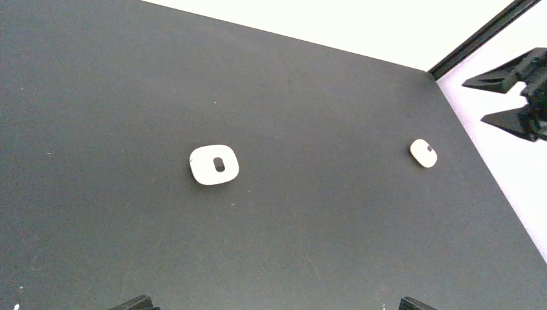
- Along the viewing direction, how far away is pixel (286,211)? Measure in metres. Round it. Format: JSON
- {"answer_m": 0.35}
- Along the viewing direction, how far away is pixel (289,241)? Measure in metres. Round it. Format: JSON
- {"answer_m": 0.33}
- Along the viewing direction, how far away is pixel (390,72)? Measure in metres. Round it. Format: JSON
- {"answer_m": 0.66}
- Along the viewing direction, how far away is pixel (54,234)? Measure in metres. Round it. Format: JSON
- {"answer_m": 0.24}
